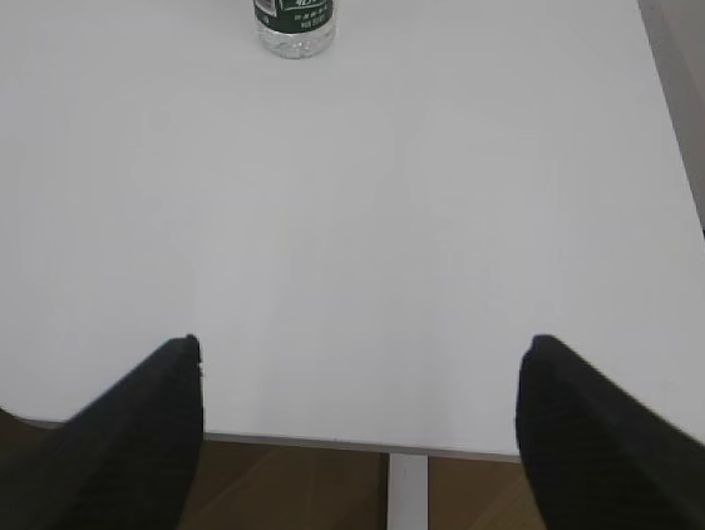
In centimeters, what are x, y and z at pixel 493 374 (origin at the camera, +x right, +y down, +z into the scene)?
(7.7, 6.0, 34.0)

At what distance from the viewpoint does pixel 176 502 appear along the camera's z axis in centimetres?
10.1

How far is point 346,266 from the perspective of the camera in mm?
371

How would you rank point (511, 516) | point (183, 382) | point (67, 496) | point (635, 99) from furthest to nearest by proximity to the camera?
point (511, 516), point (635, 99), point (183, 382), point (67, 496)

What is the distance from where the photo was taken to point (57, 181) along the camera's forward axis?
1.291 feet

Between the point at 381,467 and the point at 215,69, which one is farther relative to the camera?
the point at 381,467

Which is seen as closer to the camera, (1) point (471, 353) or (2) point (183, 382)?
(2) point (183, 382)

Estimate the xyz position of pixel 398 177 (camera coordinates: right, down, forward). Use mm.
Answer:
(31, -58, 408)

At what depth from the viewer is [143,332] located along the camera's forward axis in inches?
13.60

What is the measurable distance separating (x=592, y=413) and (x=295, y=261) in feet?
0.959

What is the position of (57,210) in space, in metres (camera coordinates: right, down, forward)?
(-0.181, -0.034, 0.383)

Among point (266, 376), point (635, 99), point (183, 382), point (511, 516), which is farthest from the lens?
point (511, 516)

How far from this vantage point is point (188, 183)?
39.8 cm

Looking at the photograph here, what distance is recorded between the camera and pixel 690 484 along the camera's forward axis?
72mm

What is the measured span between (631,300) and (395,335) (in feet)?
0.470

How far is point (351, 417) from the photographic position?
326 mm

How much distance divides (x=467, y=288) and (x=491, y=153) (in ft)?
0.359

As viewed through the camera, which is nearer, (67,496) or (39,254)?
(67,496)

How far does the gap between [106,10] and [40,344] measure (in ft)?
0.909

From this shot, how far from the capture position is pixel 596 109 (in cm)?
44.5

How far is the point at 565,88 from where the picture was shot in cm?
45.5

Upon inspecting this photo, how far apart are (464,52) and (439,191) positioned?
0.140 meters

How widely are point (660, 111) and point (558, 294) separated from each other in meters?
0.184
